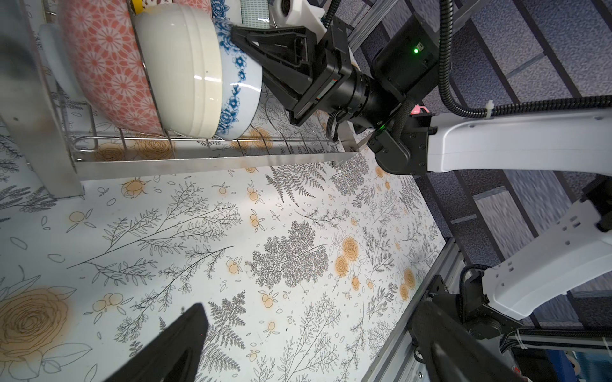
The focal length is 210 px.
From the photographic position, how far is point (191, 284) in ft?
0.743

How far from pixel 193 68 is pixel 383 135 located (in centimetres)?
20.6

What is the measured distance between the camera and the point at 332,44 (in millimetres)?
208

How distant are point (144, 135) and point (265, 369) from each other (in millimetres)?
285

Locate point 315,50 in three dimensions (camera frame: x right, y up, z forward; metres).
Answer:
(0.007, 0.137, 0.224)

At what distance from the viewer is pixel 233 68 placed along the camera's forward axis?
19.3 centimetres

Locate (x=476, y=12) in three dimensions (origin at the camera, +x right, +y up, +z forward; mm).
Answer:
(443, 440, 568)

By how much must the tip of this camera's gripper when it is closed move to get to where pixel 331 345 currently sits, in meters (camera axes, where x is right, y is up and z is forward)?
(0.031, -0.153, 0.205)

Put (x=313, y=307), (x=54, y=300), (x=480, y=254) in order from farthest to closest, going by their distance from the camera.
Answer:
1. (x=480, y=254)
2. (x=313, y=307)
3. (x=54, y=300)

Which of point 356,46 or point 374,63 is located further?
point 356,46

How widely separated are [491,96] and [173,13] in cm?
72.4

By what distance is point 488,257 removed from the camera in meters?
0.644

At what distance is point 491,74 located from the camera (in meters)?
0.564

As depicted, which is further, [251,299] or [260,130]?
[260,130]

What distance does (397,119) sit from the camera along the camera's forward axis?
0.258m

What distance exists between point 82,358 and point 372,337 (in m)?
0.349

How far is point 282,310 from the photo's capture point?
0.276 m

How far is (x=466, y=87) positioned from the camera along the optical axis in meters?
0.605

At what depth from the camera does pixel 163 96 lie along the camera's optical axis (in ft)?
0.566

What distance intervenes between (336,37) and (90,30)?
7.38 inches

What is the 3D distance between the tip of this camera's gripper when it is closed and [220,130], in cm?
18.9

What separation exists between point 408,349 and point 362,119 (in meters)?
0.390

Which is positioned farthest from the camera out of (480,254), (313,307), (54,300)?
(480,254)

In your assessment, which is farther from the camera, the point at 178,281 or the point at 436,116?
the point at 436,116

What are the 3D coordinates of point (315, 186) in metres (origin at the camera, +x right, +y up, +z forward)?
(0.012, 0.006, 0.392)

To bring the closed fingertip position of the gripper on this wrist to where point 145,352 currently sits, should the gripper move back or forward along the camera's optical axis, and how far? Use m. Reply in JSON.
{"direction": "back", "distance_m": 0.027}

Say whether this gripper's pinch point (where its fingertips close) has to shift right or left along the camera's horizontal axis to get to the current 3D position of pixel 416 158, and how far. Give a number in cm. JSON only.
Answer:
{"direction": "right", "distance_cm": 13.2}
